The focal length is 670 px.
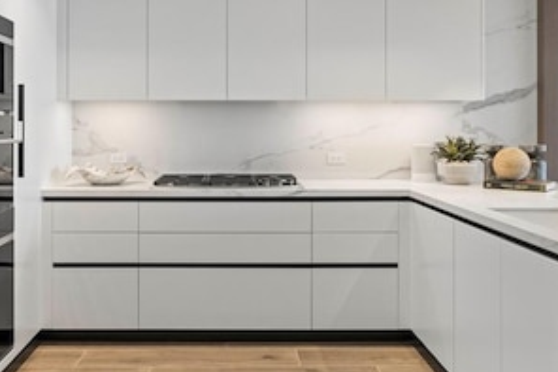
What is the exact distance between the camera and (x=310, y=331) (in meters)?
3.82

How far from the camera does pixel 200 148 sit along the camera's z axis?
428cm

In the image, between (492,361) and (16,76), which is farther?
(16,76)

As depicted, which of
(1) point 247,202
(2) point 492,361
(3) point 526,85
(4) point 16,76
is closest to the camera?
(2) point 492,361

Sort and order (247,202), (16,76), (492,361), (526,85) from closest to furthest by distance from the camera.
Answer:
(492,361) < (16,76) < (247,202) < (526,85)

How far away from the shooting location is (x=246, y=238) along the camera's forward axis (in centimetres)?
372

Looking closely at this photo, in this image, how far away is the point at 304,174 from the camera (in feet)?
14.3

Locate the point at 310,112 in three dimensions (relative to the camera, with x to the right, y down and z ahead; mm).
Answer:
(195, -478, 4316)

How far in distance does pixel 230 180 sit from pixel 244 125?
49cm

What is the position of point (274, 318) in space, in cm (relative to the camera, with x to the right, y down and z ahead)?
(-3, 71, 376)

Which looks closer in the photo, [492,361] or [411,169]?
[492,361]

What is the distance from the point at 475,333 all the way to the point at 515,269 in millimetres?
520

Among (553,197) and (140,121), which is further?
(140,121)

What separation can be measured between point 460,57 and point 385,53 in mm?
456

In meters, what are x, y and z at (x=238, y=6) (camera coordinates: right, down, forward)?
(-0.24, -1.06, 3.89)

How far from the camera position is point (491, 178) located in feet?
12.6

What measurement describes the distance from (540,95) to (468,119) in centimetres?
48

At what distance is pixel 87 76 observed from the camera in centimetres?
386

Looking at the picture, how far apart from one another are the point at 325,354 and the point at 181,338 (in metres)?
0.79

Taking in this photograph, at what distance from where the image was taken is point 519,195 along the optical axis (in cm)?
351

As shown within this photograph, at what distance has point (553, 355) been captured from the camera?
207cm

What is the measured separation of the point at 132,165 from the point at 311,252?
1265mm

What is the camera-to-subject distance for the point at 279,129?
4308mm
